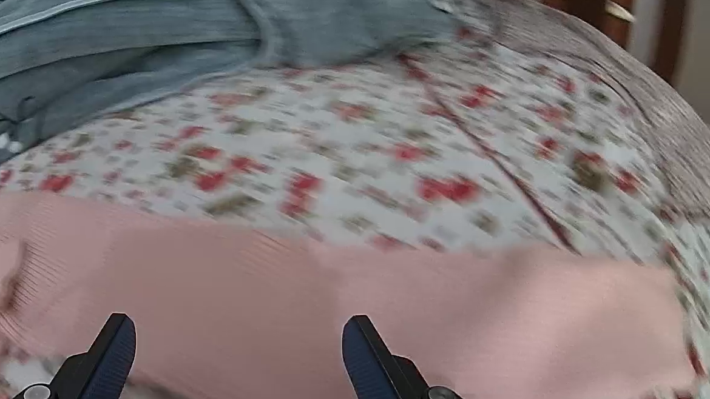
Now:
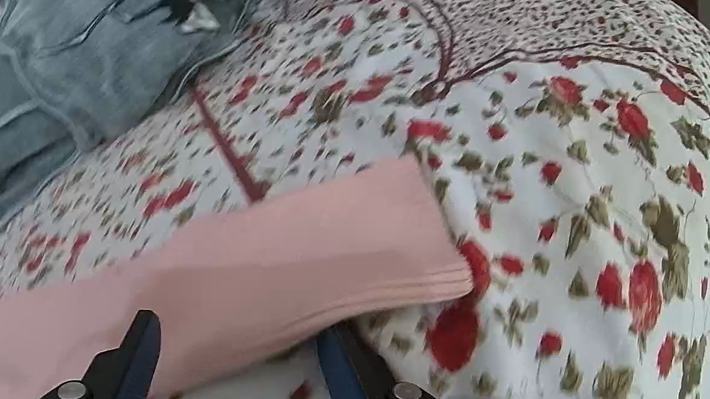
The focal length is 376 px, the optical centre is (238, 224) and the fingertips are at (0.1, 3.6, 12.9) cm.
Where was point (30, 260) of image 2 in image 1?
[199, 174]
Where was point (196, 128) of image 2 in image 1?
[439, 115]
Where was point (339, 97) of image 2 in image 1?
[603, 174]
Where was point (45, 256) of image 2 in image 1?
[231, 180]
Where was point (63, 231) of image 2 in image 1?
[257, 157]
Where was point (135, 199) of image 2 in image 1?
[388, 164]
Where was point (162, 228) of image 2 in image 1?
[464, 227]
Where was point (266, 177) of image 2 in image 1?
[559, 220]
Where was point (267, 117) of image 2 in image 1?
[522, 146]
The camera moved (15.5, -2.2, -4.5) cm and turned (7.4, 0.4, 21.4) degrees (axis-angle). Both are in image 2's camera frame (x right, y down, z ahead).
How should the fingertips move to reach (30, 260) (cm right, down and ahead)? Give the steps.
Match in image 1: (199, 174)
Lens distortion: too large to triangulate
Depth by eye ≈ 30.1 cm
Right of the camera ≈ -18.8 cm
Down from the camera ≈ 3.2 cm
From the fingertips = (right, down, depth) - fingertips = (-18.8, 3.2, 30.1) - (0.1, 3.6, 12.9) = (-18.9, -0.4, 17.2) cm
Between the fingers? no
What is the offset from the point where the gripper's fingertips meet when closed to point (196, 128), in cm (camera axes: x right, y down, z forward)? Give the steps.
Match in image 1: (439, 115)
Lens distortion: too large to triangulate
Depth by eye ≈ 31.2 cm
Right of the camera ≈ -3.6 cm
Down from the camera ≈ -8.2 cm
From the fingertips = (right, down, depth) - fingertips = (-3.6, -8.2, 31.2) - (0.1, 3.6, 12.9) = (-3.7, -11.8, 18.3) cm
Between the fingers? no
